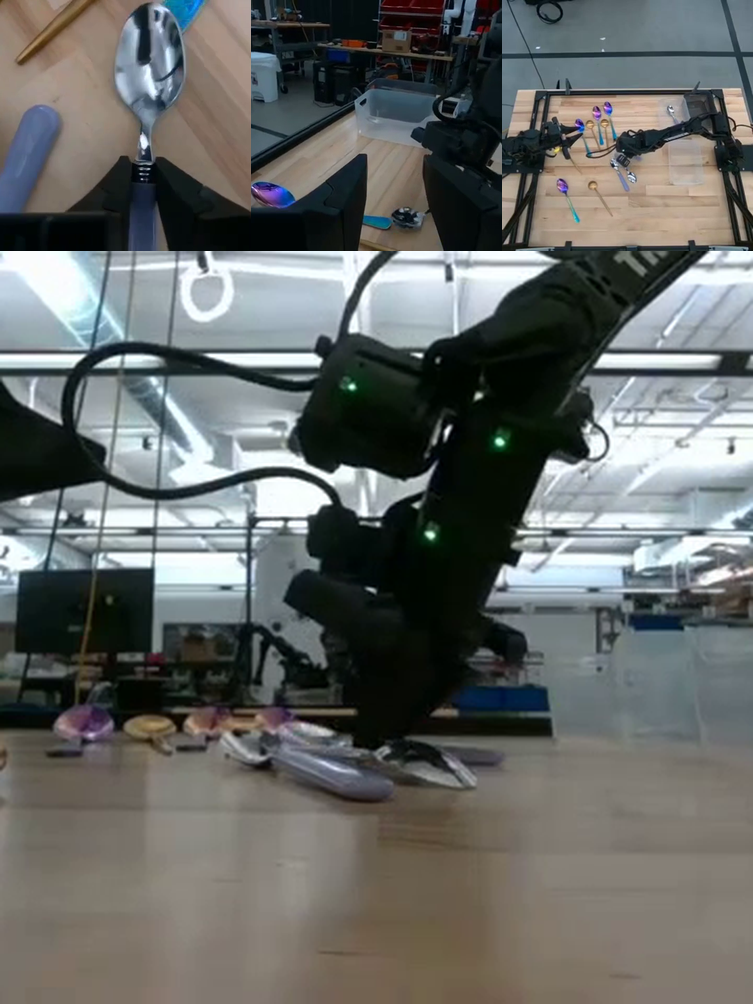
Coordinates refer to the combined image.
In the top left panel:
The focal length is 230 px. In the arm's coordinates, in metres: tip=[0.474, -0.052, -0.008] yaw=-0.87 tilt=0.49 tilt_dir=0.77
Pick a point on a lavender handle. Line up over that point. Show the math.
Lavender handle: at (22, 164)
Spot straight below the gripper: (146, 165)
Offset right in the image ≈ -0.057 m
Offset up in the image ≈ 0.000 m
Image right, in the arm's axes = (cos(yaw), sin(yaw)) = (cos(-0.87), sin(-0.87)) = (0.645, -0.764)
Image up, in the arm's axes = (-sin(yaw), cos(yaw)) = (0.764, 0.645)
Move = offset right × image right + offset up × image up = -0.057 × (0.645, -0.764) + 0.000 × (0.764, 0.645) = (-0.037, 0.044) m
New position = tip + move = (0.474, -0.052) + (-0.037, 0.044) = (0.437, -0.008) m
Length of the move = √((-0.037)² + 0.044²) = 0.057 m
Lined up before moving (within 0.02 m)? 0.057 ≥ 0.02, so no
